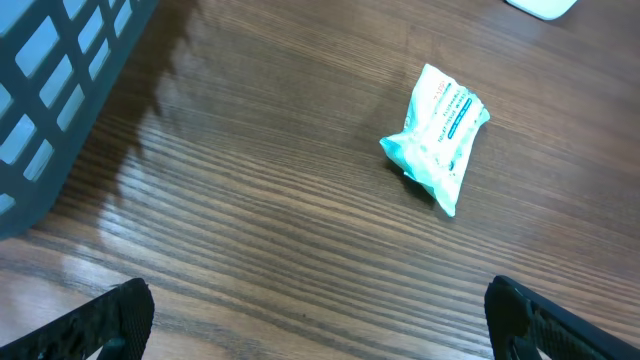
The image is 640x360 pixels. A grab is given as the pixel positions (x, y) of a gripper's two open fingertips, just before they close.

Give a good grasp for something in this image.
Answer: [[386, 115], [468, 168]]

